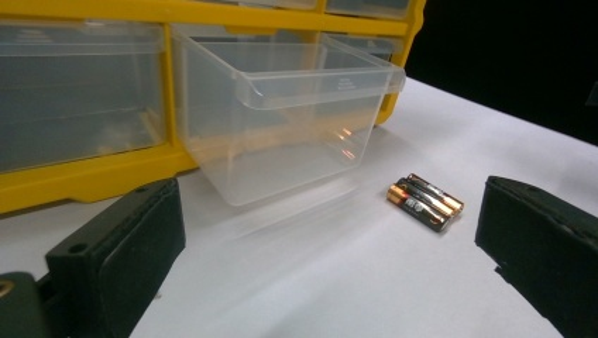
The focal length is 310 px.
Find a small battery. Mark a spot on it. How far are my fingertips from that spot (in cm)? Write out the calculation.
Where the fingertips would meet: at (325, 189), depth ≈ 11.4 cm
Small battery: at (418, 209), depth ≈ 23.6 cm
Ahead = object depth - fingertip depth = 23.6 - 11.4 = 12.2 cm
Right of the fingertips ≈ 8.2 cm
Down from the fingertips ≈ 2.3 cm
Total distance = √(ahead² + right² + down²) = √(12.2² + 8.2² + 2.3²) = 14.9 cm
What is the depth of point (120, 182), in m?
0.20
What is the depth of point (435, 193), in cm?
25.1
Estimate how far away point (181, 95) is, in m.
0.20
